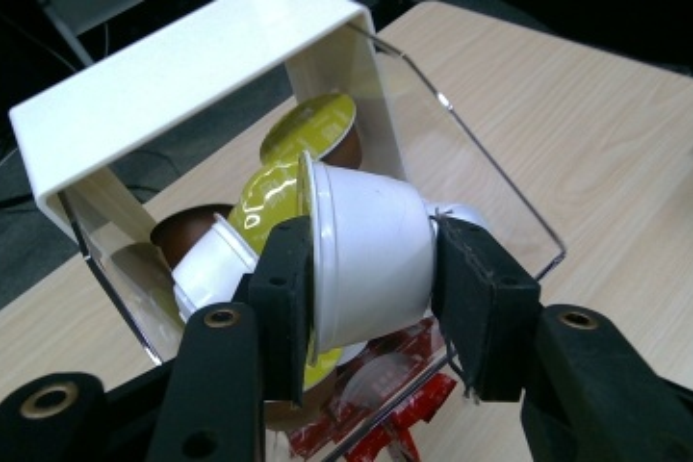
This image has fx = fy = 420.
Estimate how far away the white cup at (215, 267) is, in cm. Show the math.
Physical size ~ 3.3 cm
Edges: (182, 310), (240, 235)
Size in pixels = sqrt((240 - 182)**2 + (310 - 235)**2) = 95 px
Depth = focal length * physical size / size in pixels = 420 * 3.3 / 95 = 14.6 cm
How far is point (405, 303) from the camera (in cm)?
9.7
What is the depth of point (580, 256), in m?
0.35
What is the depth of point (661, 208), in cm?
36.4
